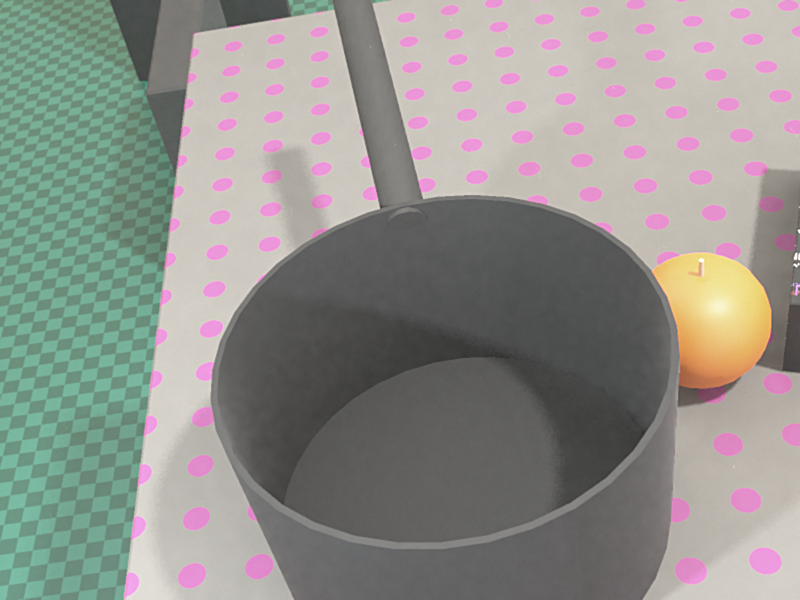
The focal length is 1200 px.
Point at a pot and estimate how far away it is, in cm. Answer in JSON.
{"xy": [452, 391], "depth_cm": 64.0}
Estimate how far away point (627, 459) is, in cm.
45.6
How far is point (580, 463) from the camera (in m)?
0.594
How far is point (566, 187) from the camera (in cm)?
74.8
